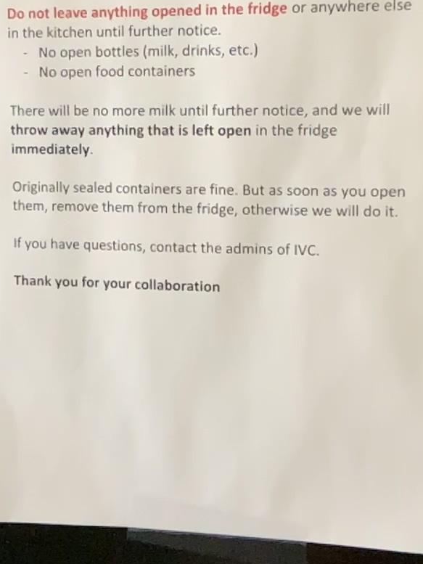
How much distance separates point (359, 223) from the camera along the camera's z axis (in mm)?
447

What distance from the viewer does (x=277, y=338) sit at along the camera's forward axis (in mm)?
460

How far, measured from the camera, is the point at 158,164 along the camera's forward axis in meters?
0.46

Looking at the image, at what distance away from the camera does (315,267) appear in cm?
45

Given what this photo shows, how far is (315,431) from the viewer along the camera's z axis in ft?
1.53

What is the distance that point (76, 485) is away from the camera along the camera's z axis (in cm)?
49

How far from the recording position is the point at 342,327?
454mm

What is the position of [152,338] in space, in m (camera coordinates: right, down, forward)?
(-0.02, 0.02, 0.47)

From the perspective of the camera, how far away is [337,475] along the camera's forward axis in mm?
467

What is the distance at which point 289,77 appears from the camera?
44 cm
